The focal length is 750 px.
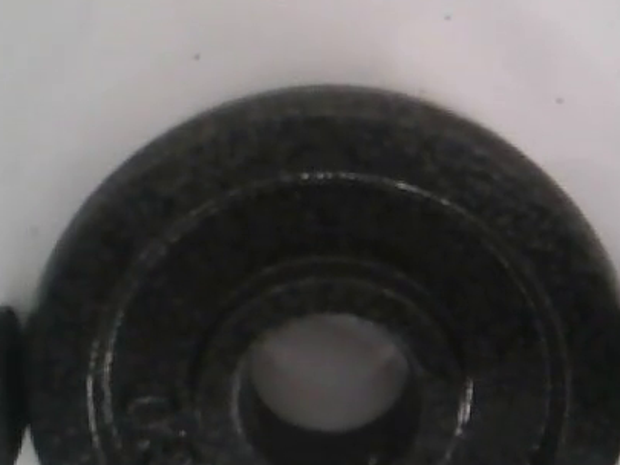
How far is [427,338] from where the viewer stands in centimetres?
11.1

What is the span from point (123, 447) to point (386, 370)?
0.041m

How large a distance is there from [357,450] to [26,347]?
52mm

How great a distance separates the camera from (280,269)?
0.353 ft

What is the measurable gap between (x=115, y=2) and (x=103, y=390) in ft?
0.185

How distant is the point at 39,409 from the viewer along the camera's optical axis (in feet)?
0.377

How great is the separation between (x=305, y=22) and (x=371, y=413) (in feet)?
0.205

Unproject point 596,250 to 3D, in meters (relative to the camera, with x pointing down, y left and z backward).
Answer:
(0.002, -0.040, -0.106)

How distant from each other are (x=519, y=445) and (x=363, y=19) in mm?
68

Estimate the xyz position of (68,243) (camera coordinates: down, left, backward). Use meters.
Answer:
(0.001, 0.033, -0.107)

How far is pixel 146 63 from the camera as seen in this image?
11.1 cm

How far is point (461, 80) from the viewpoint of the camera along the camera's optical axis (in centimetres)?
11.0

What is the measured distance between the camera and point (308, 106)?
0.100m

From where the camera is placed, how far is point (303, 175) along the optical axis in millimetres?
102

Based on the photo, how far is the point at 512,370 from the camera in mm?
112

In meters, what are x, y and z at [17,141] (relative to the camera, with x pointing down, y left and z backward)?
(-0.014, 0.044, -0.116)

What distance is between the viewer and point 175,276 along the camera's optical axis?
0.355ft
